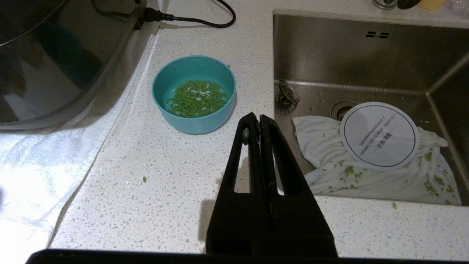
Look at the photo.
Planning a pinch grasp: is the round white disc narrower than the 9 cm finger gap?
No

